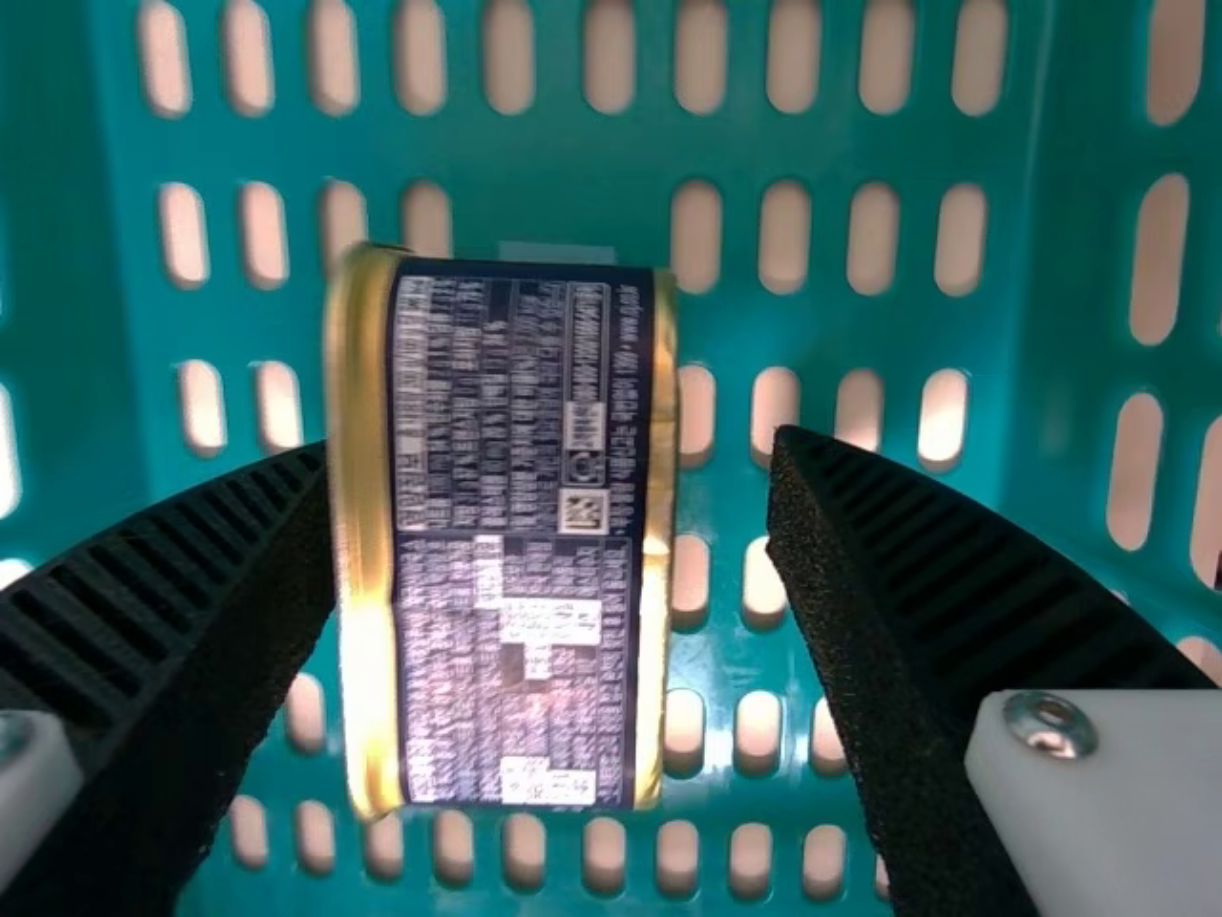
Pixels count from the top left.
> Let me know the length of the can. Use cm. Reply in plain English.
It's 8.9cm long.
